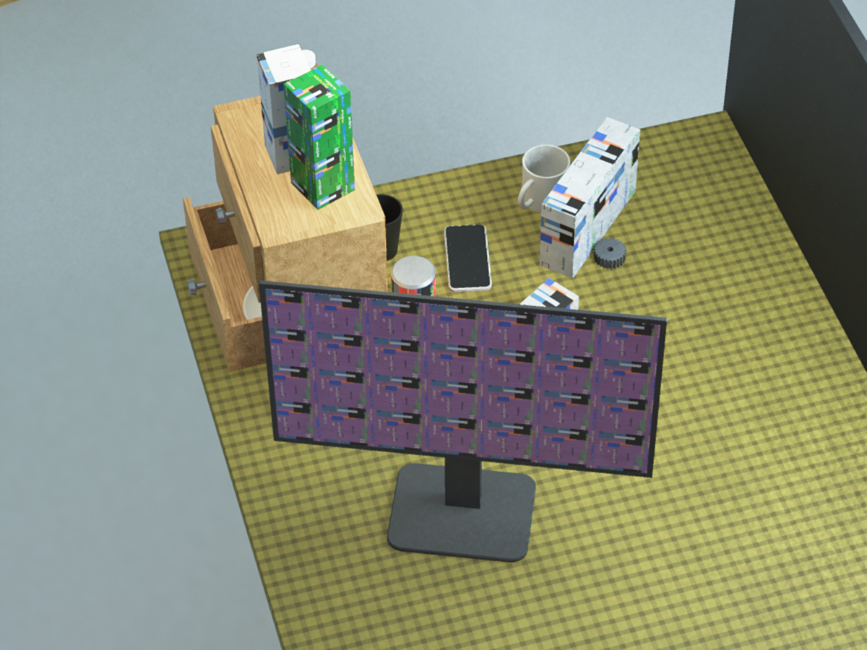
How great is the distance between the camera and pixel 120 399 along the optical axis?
5.061 meters

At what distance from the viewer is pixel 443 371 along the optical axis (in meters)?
3.551

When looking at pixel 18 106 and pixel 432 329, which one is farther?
pixel 18 106

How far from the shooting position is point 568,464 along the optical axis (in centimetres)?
367.6

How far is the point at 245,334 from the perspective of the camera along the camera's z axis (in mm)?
3934

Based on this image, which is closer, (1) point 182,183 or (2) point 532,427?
(2) point 532,427

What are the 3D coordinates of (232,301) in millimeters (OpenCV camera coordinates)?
(-338, -39, 4087)

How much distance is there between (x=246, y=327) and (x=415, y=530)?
0.441 metres

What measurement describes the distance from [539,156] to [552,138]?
1321 mm

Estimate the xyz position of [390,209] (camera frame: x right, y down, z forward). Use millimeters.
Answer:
(-73, -198, 4149)

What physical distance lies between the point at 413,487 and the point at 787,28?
980 millimetres

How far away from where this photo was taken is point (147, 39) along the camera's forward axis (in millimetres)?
5793

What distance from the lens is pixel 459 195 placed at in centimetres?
427.2

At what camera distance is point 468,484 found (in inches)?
148.20

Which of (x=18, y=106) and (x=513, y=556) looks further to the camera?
(x=18, y=106)

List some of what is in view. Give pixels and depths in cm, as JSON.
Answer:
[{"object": "box", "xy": [319, 136], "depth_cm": 369.9}, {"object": "monitor", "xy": [463, 400], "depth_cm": 359.5}]

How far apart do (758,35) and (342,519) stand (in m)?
1.113

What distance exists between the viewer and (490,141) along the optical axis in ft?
18.216
